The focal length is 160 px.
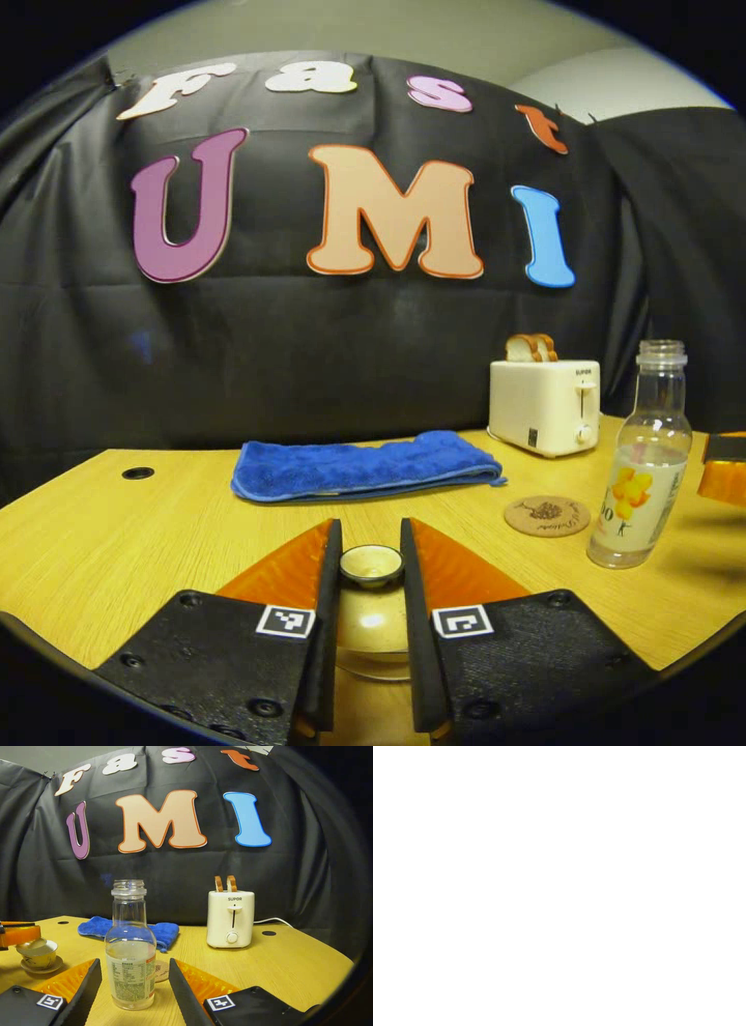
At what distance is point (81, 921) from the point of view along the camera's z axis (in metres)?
0.615

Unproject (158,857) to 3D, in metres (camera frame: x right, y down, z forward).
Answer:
(-0.107, -0.130, 0.616)

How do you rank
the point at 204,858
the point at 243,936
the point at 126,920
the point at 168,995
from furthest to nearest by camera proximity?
1. the point at 204,858
2. the point at 243,936
3. the point at 168,995
4. the point at 126,920

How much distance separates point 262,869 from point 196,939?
0.398 m

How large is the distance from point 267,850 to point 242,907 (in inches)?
14.37

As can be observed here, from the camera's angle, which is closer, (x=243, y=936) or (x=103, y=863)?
(x=243, y=936)

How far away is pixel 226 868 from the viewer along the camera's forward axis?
60.0cm

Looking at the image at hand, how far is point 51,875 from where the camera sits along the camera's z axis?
0.683 m

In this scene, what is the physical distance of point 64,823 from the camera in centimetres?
66.8

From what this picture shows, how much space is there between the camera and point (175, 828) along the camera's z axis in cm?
60.3

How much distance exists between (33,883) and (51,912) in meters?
0.296

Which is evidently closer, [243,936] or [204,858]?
[243,936]

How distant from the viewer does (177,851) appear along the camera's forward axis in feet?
2.000

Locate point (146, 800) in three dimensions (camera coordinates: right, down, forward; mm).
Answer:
(-148, -445, 609)

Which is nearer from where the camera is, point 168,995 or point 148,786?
point 168,995

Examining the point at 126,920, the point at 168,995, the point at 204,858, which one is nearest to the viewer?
the point at 126,920

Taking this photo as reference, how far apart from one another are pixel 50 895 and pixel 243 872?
1.050 metres

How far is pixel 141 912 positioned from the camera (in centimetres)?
16.0

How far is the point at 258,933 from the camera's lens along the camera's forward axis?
507mm

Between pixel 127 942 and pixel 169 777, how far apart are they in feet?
2.726

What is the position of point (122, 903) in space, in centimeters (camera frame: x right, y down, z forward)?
(-6.5, 2.1, 15.0)

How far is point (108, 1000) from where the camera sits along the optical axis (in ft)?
0.483

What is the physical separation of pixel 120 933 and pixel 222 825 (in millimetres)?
603
